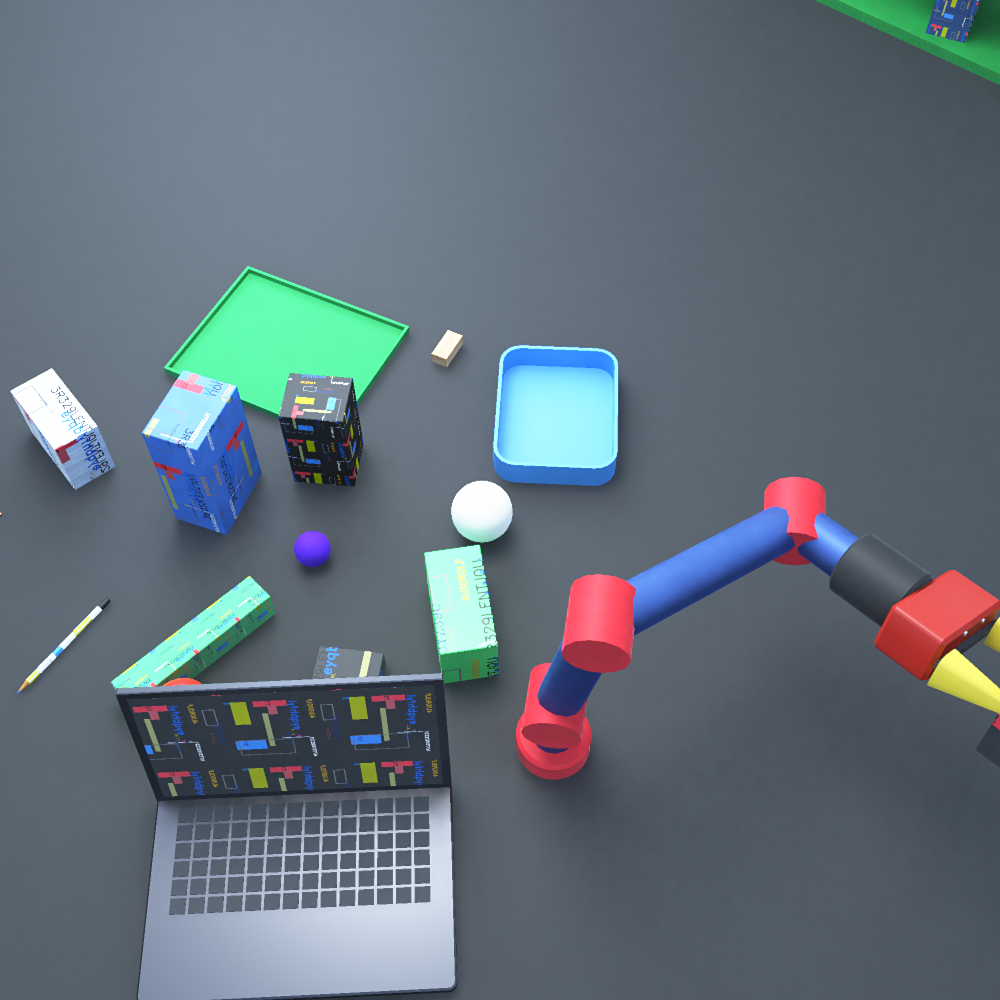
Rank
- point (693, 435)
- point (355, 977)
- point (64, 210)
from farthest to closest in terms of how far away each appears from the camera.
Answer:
1. point (64, 210)
2. point (693, 435)
3. point (355, 977)

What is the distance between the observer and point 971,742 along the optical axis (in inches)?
54.37

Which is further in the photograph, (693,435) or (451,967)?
(693,435)

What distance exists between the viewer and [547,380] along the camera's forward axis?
166.3 centimetres

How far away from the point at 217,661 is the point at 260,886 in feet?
0.893

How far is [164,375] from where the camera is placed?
167.6 centimetres

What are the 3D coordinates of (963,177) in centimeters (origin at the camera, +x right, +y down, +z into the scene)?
(68.8, -47.9, 187.6)

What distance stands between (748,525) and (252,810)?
1.950 ft

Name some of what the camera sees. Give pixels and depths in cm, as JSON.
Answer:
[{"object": "block", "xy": [447, 348], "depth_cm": 167.6}]

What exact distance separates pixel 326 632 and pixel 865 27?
4.500 ft

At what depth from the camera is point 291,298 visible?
1747mm

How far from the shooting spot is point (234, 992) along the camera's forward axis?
1.230 m

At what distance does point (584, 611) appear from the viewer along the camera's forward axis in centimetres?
111.5

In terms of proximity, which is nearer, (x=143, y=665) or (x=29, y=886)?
(x=29, y=886)

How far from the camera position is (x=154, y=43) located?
2066 millimetres

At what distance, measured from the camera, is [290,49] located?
6.741 feet

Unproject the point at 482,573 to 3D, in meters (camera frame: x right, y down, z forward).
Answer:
(-0.020, 0.083, 1.419)

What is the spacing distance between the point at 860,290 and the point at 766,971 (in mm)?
938
